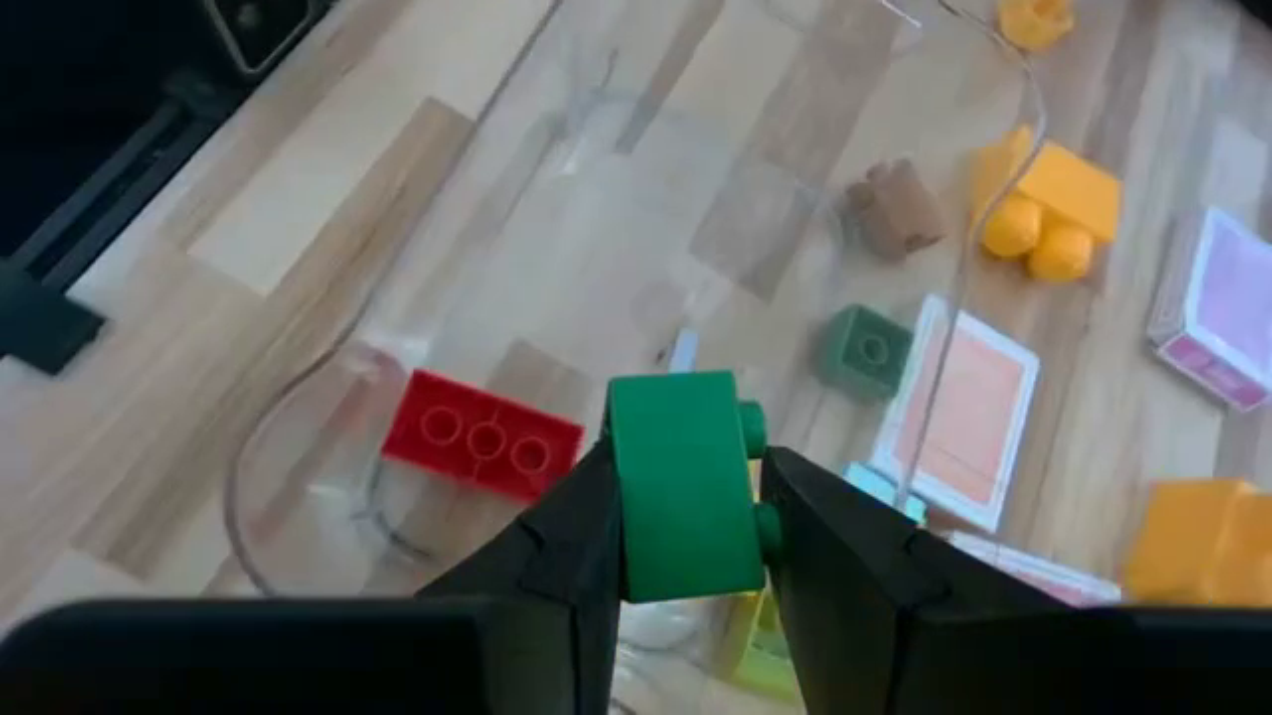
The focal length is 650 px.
1. Depth to the small green plastic building brick at <682, 487>, please. In cm, please.
8.9 cm
2. the small green plastic building brick at <682, 487> how wide
In cm, please.
1.8 cm
3. Give an estimate of the overall length of the small green plastic building brick at <682, 487>. In cm, please.
3.1 cm
